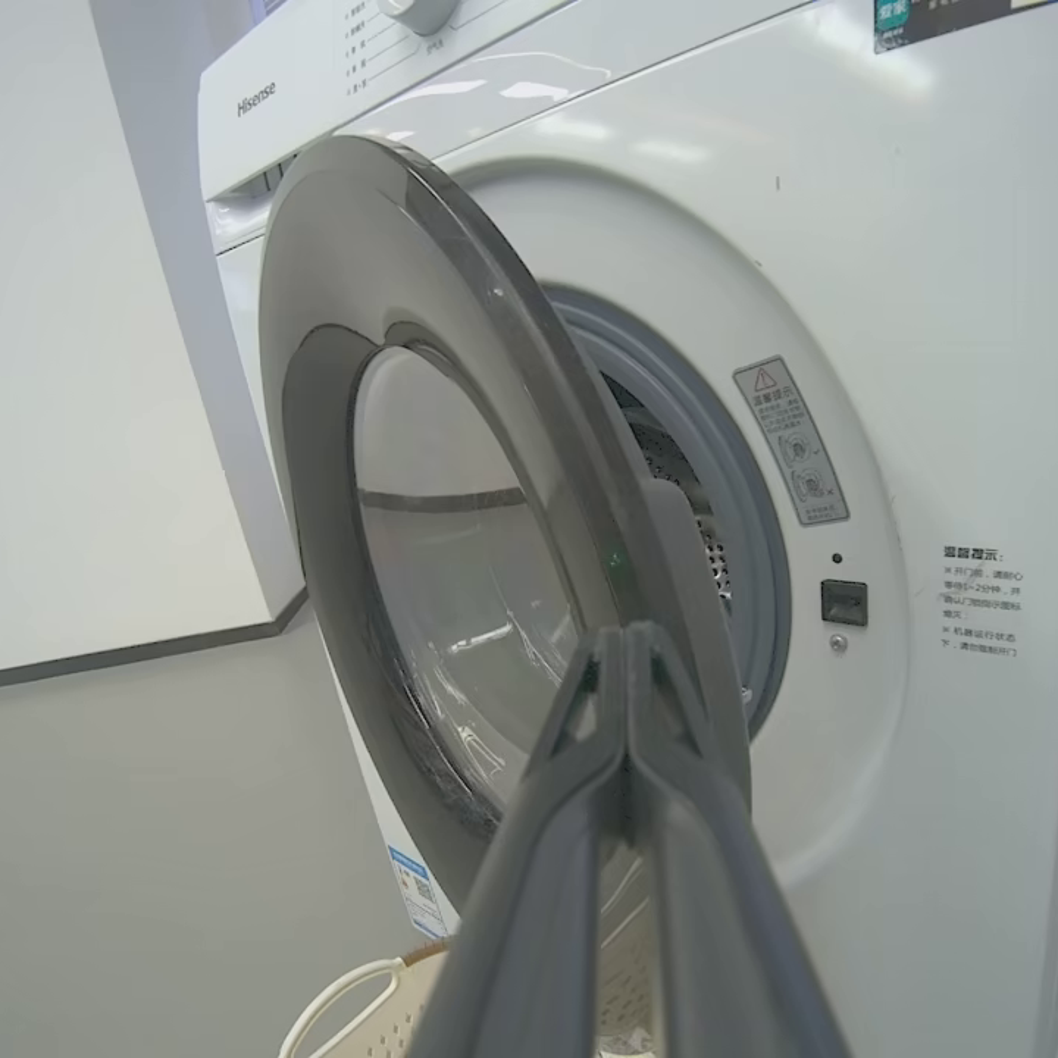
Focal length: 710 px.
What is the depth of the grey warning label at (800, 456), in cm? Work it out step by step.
True size ~ 8.0 cm
Opposite edges: (756, 363), (831, 522)
Size in pixels = sqrt((831 - 756)**2 + (522 - 363)**2) = 176 px
Distance from the camera = focal length * true size / size in pixels = 710 * 8.0 / 176 = 32.3 cm
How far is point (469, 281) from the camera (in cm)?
20.6
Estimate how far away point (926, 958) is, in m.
0.343
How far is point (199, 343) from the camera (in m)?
1.515
